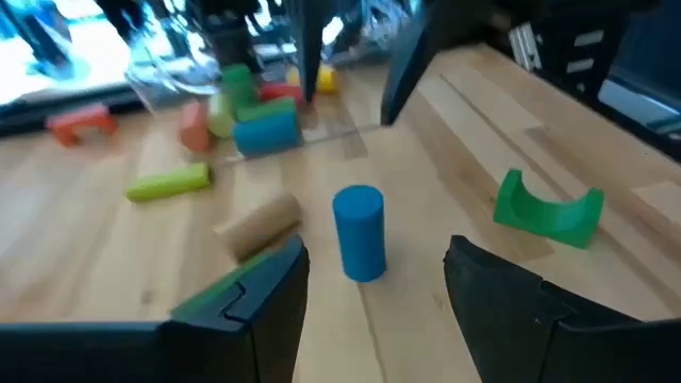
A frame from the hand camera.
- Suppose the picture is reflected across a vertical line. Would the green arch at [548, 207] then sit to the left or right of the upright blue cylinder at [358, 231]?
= left
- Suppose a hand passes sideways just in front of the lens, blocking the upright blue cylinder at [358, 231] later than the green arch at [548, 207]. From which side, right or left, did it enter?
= right
